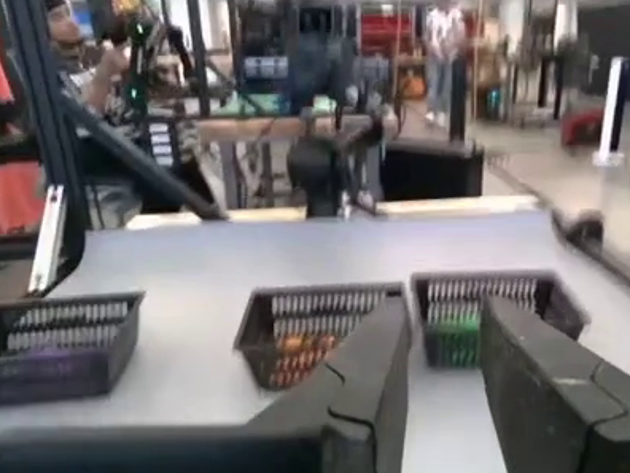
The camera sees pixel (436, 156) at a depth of 2688 mm.
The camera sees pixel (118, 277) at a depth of 738 mm.
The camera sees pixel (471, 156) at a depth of 2624 mm.
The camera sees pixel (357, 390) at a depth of 66 mm.
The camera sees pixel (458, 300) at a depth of 559 mm.
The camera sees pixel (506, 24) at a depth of 4372 mm.
